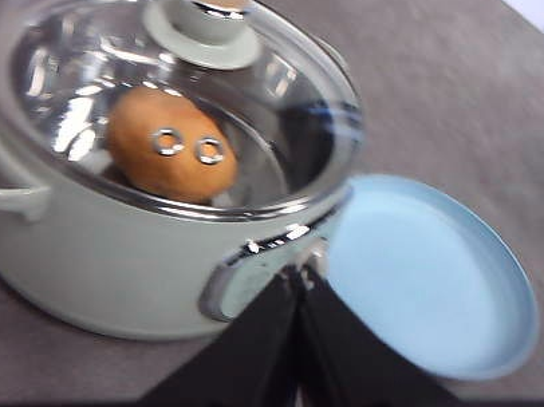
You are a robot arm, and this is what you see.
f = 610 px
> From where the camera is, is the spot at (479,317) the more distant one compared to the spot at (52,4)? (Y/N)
Y.
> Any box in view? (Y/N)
N.
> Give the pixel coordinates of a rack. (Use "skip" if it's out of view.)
skip
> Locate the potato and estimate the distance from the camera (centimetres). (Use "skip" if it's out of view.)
(169,143), 38.3 centimeters
